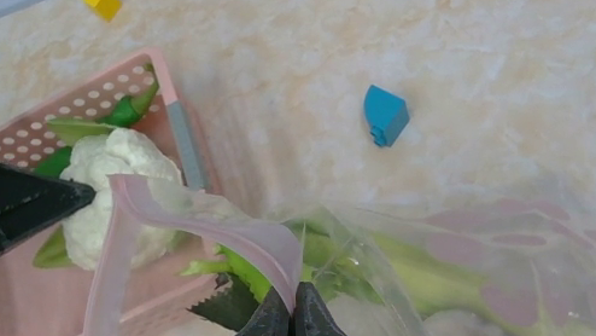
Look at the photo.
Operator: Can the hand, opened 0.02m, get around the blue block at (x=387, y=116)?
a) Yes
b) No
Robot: b) No
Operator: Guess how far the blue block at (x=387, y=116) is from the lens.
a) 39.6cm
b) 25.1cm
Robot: a) 39.6cm
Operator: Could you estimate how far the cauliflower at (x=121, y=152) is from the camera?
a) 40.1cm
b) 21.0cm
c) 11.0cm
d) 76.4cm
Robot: a) 40.1cm
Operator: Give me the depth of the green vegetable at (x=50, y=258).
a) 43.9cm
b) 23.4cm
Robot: a) 43.9cm
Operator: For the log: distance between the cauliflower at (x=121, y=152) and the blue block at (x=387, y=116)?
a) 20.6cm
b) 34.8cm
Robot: a) 20.6cm
